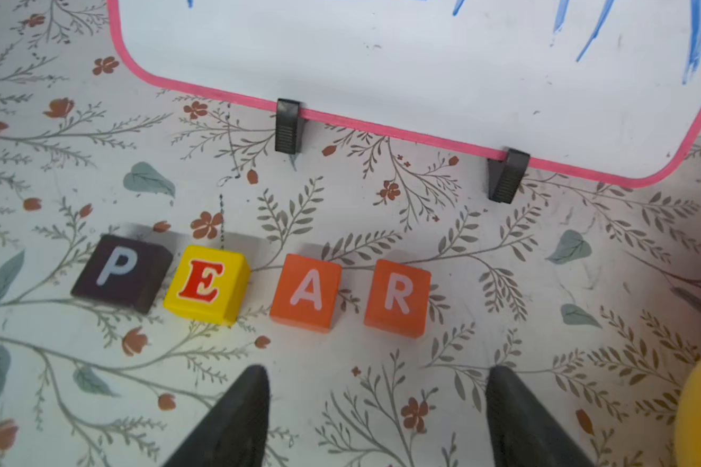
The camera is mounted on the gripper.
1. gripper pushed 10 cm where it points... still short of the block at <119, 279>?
no
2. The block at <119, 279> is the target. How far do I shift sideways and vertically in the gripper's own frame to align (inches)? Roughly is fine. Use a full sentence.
Aligning the claw with the block at <119, 279> in gripper coordinates takes 5 in to the left and 1 in down.
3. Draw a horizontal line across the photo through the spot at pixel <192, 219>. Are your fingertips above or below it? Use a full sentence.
The fingertips appear below the spot at pixel <192, 219> in the photo.
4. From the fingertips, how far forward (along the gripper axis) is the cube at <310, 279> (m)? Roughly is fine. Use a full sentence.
Projected onto the approach axis, the distance from the fingertips to the cube at <310, 279> comes to 0.08 m.
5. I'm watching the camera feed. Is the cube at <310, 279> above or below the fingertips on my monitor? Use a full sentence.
The cube at <310, 279> appears above the fingertips in the image.
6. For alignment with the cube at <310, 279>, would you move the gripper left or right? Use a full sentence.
Compared with the jaws, the cube at <310, 279> is off to the left.
